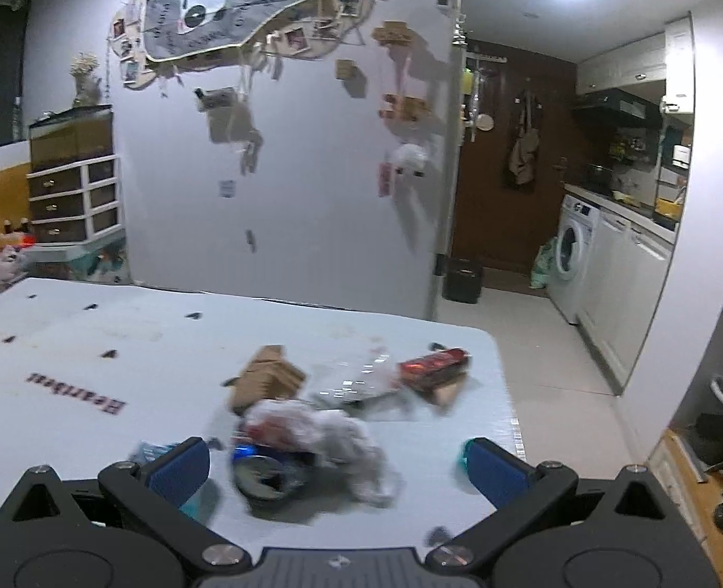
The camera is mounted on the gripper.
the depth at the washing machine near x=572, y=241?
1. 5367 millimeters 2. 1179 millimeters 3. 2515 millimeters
3
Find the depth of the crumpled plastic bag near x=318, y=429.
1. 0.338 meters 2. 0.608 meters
1
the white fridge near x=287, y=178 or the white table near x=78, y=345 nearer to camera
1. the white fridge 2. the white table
2
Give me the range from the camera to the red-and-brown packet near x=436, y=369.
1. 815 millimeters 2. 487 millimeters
2
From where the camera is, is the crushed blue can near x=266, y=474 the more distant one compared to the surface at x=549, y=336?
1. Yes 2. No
2
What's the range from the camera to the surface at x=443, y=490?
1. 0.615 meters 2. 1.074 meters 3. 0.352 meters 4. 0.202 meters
3
